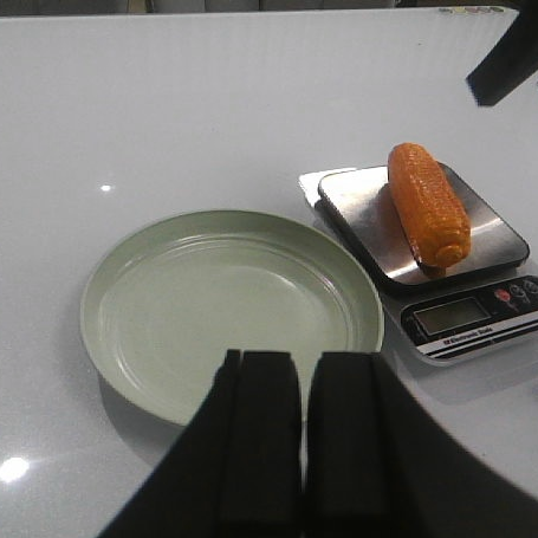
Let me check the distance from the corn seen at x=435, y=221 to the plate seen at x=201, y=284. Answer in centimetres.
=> 17.4
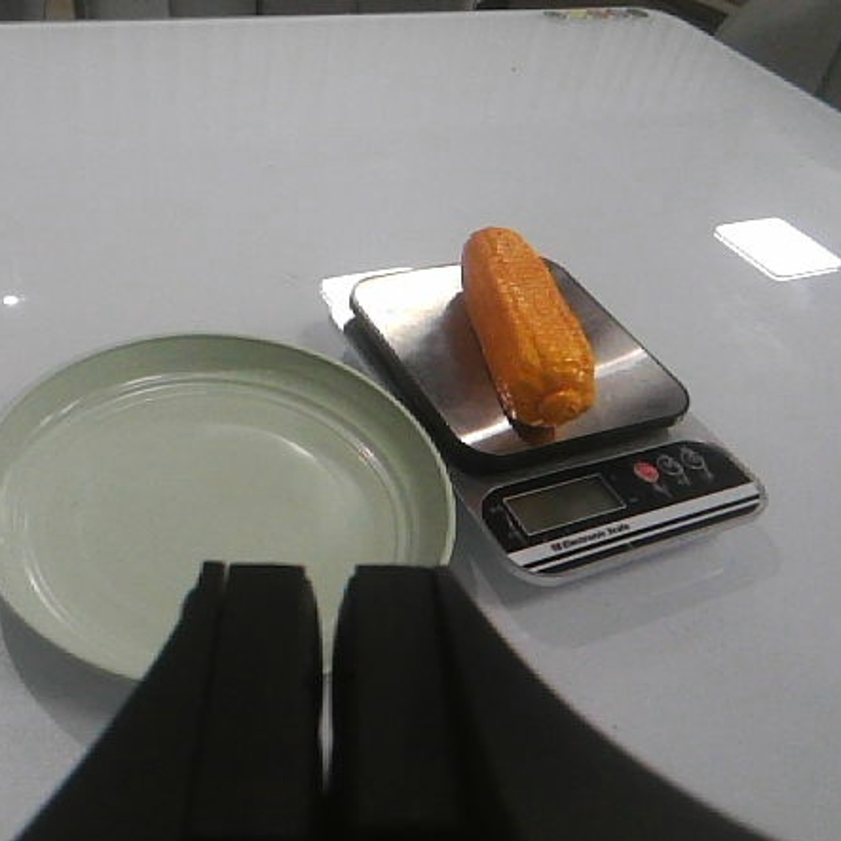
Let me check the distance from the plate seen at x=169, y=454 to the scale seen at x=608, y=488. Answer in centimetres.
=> 20.1
